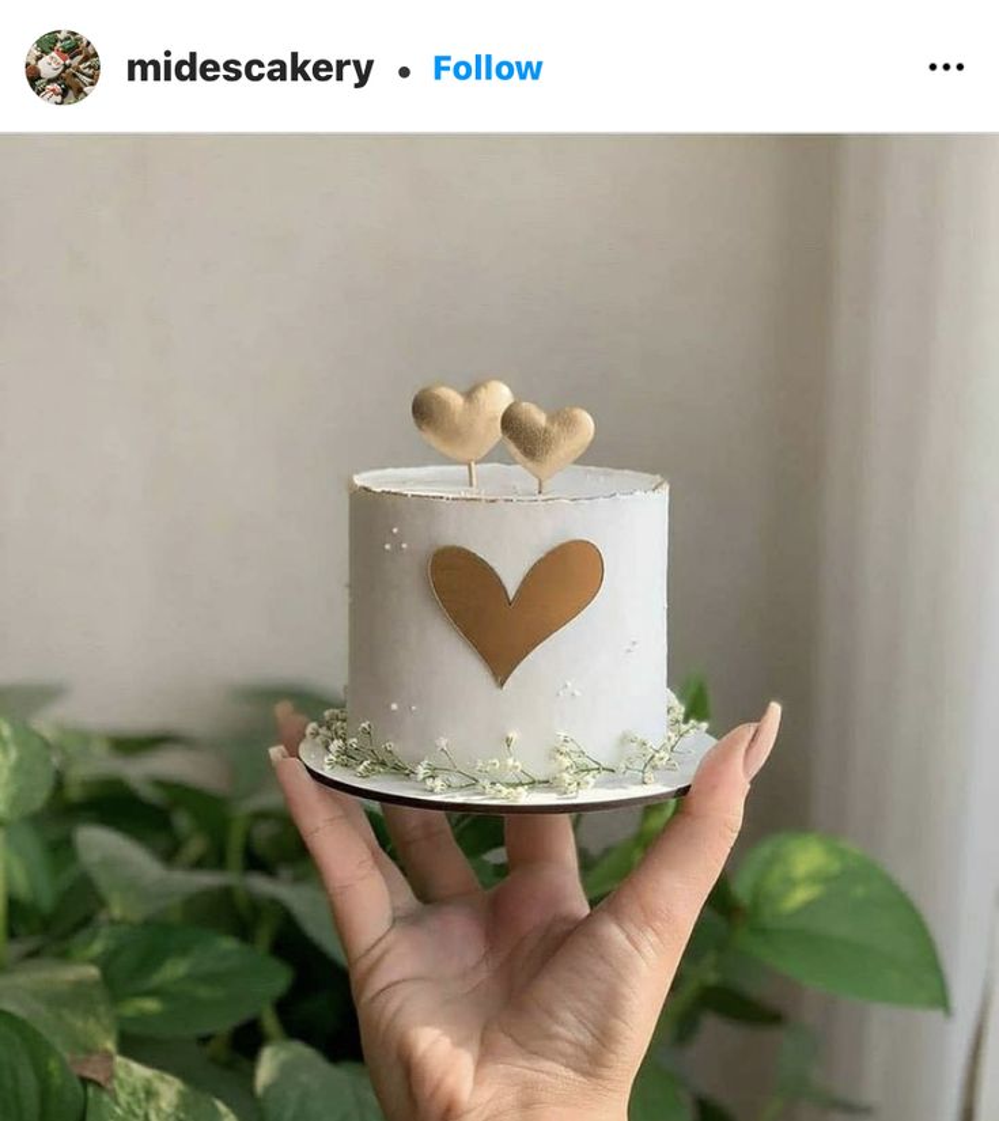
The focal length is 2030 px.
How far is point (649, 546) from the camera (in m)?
0.596
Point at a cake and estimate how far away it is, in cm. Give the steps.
Location: (504, 628)
Edges: (374, 775), (643, 473)
Size in pixels = √((643 − 374)² + (775 − 473)²) = 404 px
Actual size ≈ 11.7 cm
Distance from the camera = focal length × actual size / size in pixels = 2030 × 11.7 / 404 = 58.8 cm
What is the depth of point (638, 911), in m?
0.617
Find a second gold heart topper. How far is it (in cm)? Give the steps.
Location: (545, 438)
Edges: (503, 434), (591, 439)
Size in pixels = √((591 − 503)² + (439 − 434)²) = 88 px
Actual size ≈ 2.6 cm
Distance from the camera = focal length × actual size / size in pixels = 2030 × 2.6 / 88 = 60.0 cm
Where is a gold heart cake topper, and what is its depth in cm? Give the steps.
Location: (521, 612)
Edges: (445, 613), (602, 582)
Size in pixels = √((602 − 445)² + (613 − 582)²) = 160 px
Actual size ≈ 4.6 cm
Distance from the camera = focal length × actual size / size in pixels = 2030 × 4.6 / 160 = 58.4 cm
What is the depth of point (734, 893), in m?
0.829
